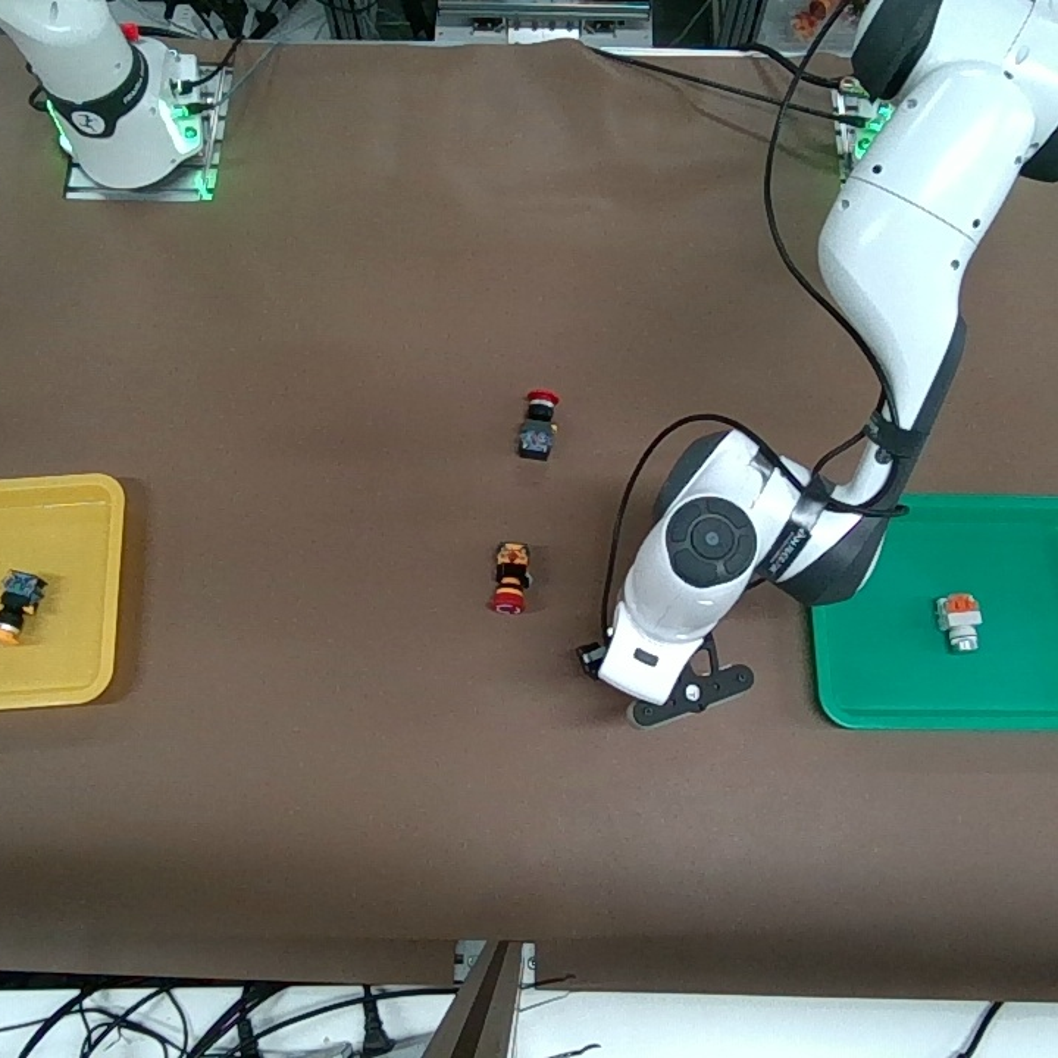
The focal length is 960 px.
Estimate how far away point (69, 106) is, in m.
1.133
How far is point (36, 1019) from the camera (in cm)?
94.4
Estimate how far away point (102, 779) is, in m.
1.019
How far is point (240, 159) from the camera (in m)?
1.272
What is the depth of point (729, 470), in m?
0.762
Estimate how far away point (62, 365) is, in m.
1.176
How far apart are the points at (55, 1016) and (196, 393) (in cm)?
68.1
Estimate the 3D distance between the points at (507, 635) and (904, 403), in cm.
50.2
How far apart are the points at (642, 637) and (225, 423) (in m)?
0.602
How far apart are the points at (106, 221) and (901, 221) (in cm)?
99.8
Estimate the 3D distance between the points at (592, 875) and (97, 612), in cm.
60.8
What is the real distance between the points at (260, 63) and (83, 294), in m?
0.413
